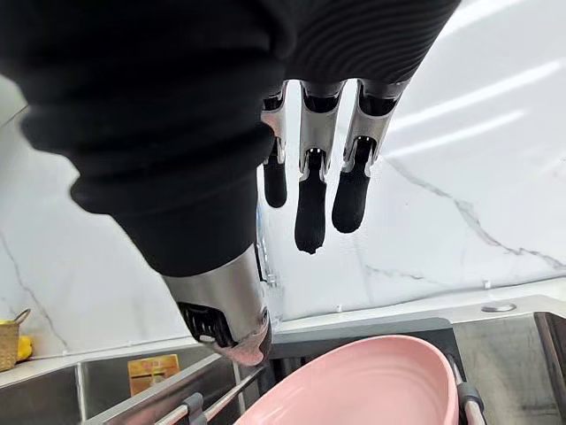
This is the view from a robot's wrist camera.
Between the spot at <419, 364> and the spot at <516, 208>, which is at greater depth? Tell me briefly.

My answer is the spot at <516, 208>.

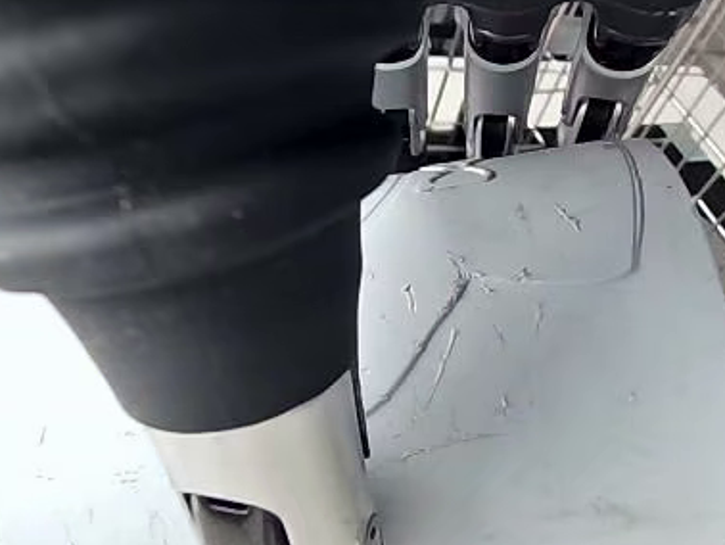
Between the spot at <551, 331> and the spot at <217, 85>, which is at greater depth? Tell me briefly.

My answer is the spot at <551, 331>.

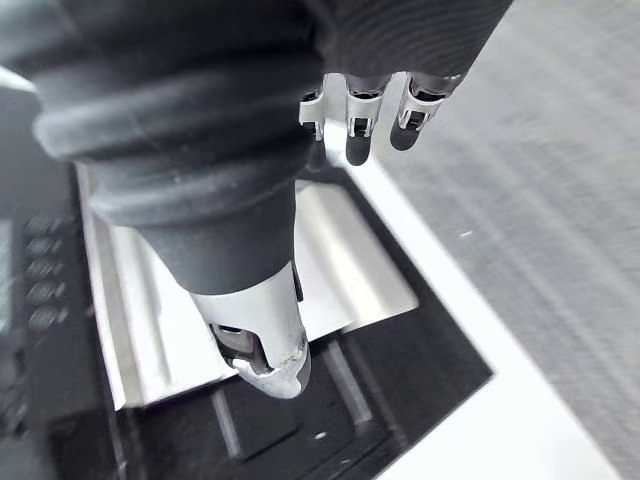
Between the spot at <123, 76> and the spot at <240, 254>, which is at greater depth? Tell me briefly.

My answer is the spot at <240, 254>.

